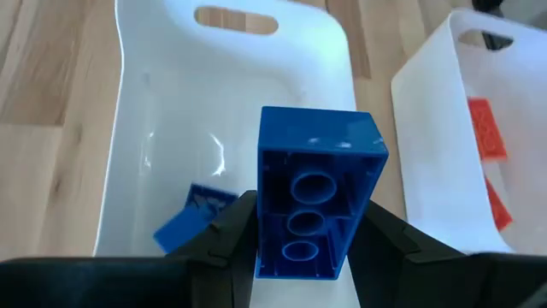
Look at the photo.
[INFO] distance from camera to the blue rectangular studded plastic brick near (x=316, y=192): 7.7 centimeters
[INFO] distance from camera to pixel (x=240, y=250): 6.5 centimeters
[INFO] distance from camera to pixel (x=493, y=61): 27.2 centimeters
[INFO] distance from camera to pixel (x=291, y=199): 8.1 centimeters
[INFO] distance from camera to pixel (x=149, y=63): 19.3 centimeters
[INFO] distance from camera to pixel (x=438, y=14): 34.9 centimeters
